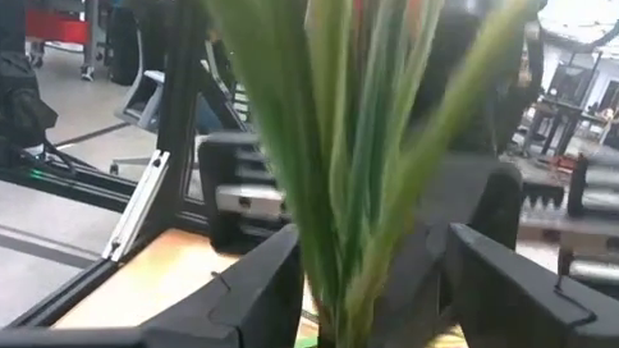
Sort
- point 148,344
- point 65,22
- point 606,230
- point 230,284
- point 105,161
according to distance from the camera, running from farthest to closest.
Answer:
point 65,22
point 105,161
point 606,230
point 230,284
point 148,344

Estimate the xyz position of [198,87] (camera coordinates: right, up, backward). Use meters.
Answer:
(-0.139, 0.110, -0.540)

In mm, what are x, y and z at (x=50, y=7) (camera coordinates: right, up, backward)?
(-2223, 1440, -3741)

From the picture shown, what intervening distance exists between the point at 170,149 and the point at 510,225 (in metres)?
0.498

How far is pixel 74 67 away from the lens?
4.563 m

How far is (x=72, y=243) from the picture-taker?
1807 mm

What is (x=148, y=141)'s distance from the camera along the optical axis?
3.165 m

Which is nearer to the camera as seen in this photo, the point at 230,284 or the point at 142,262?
the point at 230,284

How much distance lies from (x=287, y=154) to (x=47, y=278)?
1.811m

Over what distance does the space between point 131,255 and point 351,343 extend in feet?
1.592

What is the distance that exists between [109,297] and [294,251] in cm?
42.2

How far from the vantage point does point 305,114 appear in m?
0.068

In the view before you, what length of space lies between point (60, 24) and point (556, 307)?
453.1 cm

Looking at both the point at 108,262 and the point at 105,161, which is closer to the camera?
the point at 108,262

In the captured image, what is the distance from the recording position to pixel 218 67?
541 millimetres

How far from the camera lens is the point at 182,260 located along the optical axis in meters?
0.529

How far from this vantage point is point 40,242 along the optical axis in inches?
69.84

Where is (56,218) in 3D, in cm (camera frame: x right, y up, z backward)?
(-114.0, -20.0, -196.5)

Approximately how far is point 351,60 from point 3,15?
702 mm

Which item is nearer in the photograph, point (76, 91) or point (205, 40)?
point (205, 40)

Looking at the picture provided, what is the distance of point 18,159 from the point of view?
0.618 m

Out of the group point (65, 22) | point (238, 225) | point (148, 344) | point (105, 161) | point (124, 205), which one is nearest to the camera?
point (148, 344)

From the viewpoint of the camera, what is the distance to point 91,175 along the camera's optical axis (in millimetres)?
640
